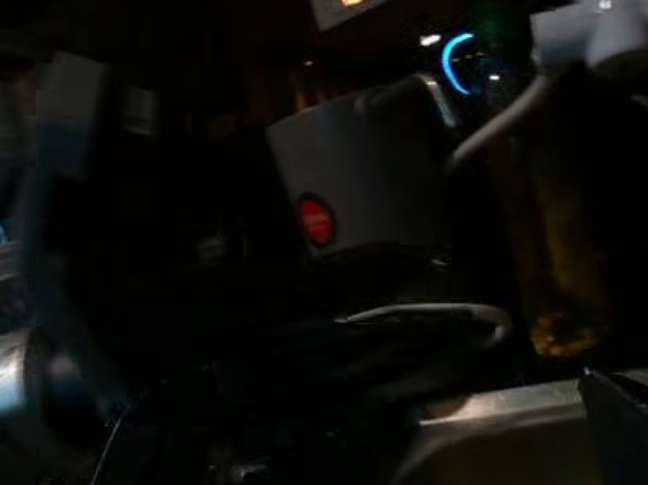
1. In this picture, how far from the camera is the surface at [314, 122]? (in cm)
Around 50.8 cm
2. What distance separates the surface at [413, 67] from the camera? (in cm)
Around 57.8 cm
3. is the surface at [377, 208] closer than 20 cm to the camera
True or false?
False
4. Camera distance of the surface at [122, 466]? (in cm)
Around 7.9 cm
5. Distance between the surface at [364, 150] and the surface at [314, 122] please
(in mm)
Around 43 mm
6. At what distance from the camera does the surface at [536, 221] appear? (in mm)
Around 491 mm
